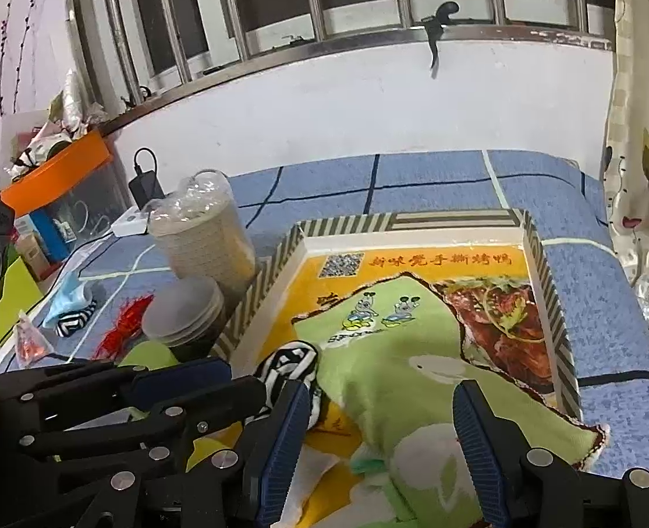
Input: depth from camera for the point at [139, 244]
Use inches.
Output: 21.4 in
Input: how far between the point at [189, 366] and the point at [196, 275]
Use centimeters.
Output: 13.0 cm
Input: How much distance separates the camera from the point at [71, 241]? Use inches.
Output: 26.2 in
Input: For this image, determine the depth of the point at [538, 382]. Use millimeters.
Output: 182 mm
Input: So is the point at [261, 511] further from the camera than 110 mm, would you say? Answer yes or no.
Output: no
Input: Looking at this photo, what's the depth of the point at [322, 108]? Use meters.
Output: 0.561 m
